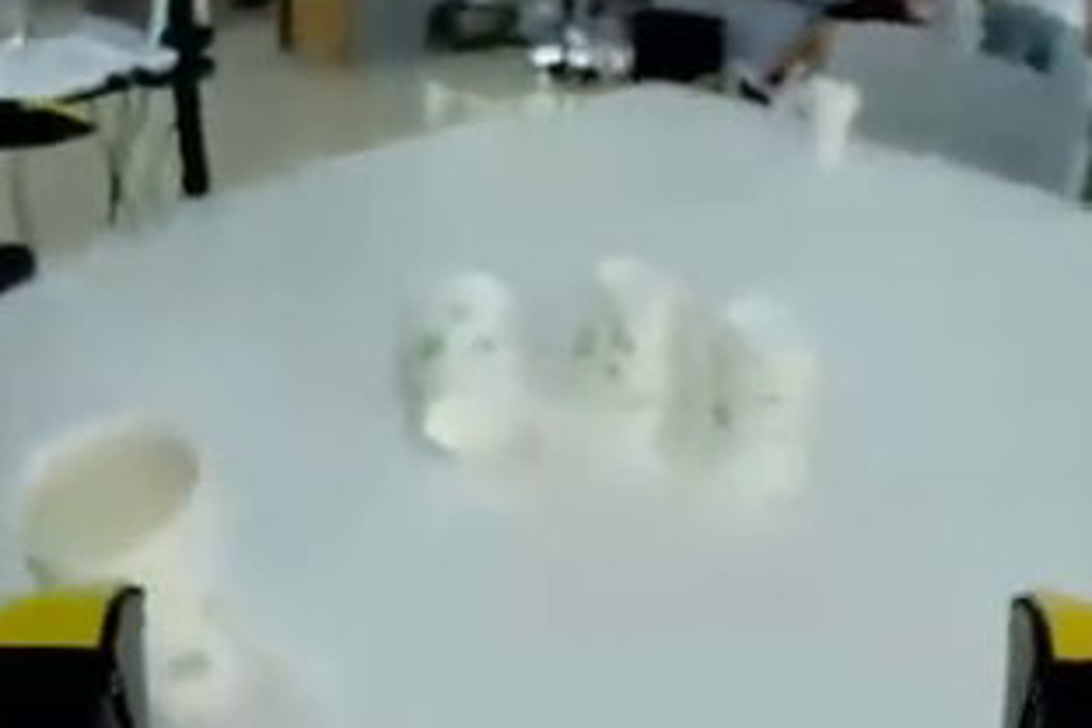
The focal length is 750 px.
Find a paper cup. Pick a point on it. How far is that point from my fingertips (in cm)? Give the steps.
Where the fingertips would meet: pixel (630, 578), depth: about 12.8 cm
Paper cup: pixel (467, 351), depth: about 36.6 cm
Ahead = object depth - fingertip depth = 36.6 - 12.8 = 23.8 cm
Right of the fingertips: about -6.1 cm
Down from the fingertips: about -1.7 cm
Distance = sqrt(ahead^2 + right^2 + down^2) = sqrt(23.8^2 + (-6.1)^2 + (-1.7)^2) = 24.6 cm
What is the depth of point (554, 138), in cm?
91.5
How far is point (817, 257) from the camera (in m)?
0.633
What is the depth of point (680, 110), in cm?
111.1
